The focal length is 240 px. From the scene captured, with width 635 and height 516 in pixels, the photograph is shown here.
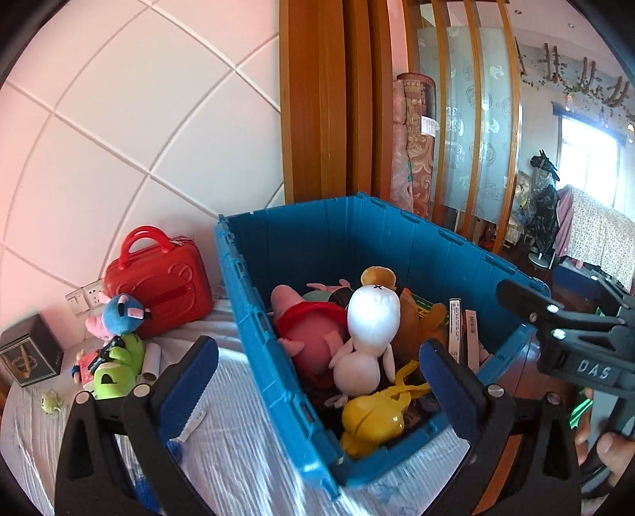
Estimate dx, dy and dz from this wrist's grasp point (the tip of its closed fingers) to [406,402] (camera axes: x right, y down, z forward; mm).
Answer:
(85, 90, 61)

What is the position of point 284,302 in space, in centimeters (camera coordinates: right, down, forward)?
(-4.7, 5.2, 36.5)

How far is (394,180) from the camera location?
99.0 centimetres

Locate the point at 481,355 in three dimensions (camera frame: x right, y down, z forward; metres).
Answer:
(0.295, 0.155, 0.338)

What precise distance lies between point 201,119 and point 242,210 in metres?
0.338

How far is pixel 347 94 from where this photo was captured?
0.693 meters

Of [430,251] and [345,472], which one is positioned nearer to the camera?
[345,472]

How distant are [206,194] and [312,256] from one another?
0.380m

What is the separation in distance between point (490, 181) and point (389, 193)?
60.6 centimetres

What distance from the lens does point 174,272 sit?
0.543 metres

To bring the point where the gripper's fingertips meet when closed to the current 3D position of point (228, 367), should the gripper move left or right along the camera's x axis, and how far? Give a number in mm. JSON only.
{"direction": "left", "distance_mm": 205}

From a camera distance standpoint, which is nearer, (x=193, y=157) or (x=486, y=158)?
(x=193, y=157)

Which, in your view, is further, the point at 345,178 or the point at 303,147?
the point at 345,178

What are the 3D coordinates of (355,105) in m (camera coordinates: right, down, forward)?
(0.140, -0.566, 0.704)

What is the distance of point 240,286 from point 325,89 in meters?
0.692

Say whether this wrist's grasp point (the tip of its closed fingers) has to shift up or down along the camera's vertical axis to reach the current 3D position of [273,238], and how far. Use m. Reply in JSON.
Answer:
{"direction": "up", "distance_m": 0.109}

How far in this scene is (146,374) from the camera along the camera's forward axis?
1.440 ft

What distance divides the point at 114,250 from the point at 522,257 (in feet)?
12.415

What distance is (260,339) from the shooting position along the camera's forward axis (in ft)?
0.713

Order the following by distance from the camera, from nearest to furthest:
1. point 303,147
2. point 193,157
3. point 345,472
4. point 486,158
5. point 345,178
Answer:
point 345,472 → point 193,157 → point 303,147 → point 345,178 → point 486,158

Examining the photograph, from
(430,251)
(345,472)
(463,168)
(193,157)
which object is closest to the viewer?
(345,472)

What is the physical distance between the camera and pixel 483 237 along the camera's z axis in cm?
252.4

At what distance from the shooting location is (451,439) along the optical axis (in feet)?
1.079

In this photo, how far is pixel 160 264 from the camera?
0.520 m

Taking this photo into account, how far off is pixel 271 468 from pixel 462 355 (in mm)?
375

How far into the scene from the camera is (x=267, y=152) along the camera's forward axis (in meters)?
0.744

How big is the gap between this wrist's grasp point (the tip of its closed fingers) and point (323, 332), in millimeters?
149
